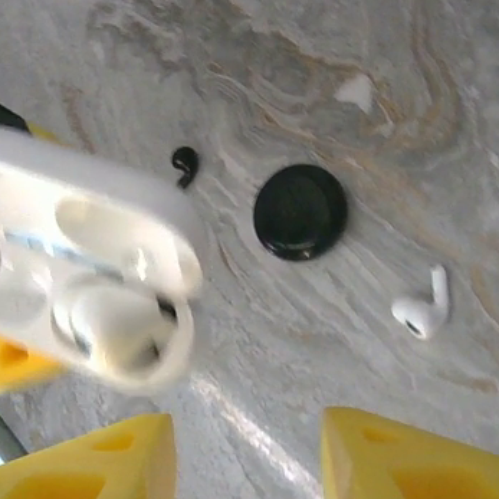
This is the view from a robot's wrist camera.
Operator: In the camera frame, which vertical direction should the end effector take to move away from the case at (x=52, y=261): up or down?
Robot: Down
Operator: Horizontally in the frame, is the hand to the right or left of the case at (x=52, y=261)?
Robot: Right
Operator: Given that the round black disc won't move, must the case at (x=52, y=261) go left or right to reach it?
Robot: Right
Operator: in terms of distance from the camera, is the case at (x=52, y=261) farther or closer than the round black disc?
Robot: Closer
